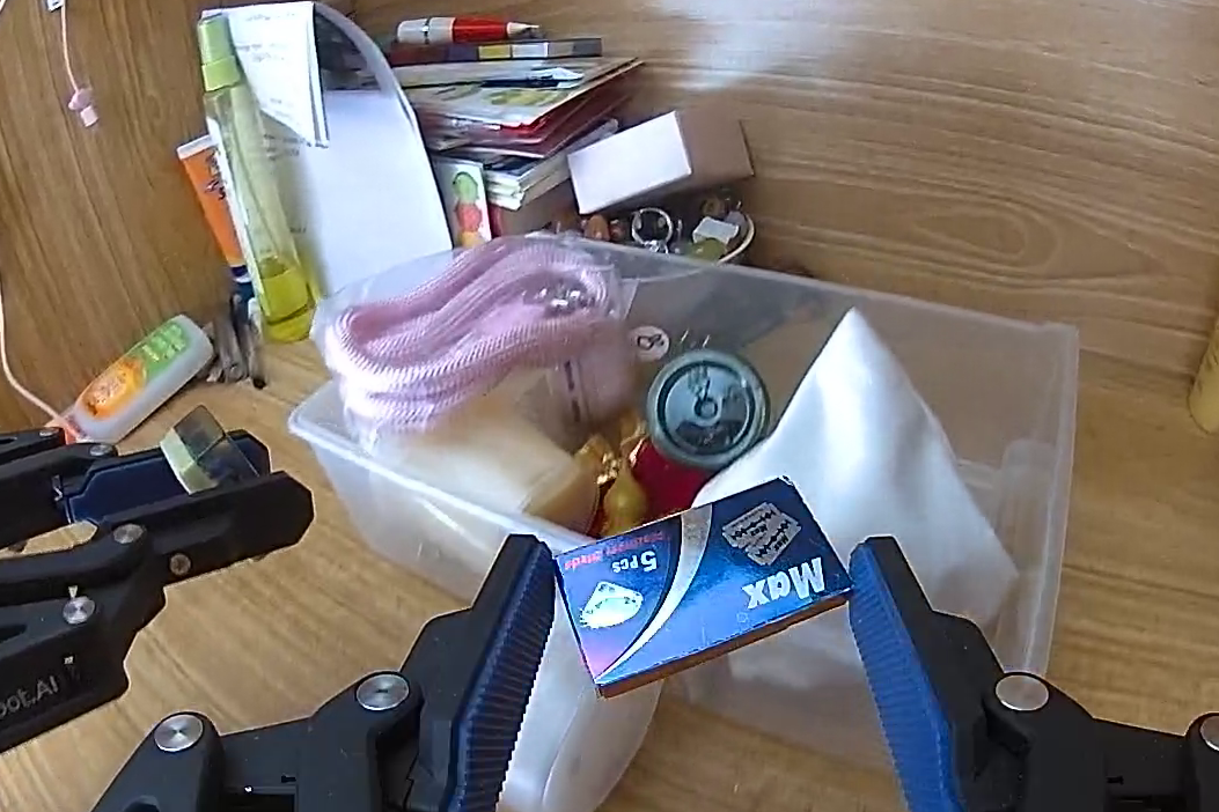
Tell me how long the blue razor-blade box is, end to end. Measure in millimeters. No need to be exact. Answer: 45
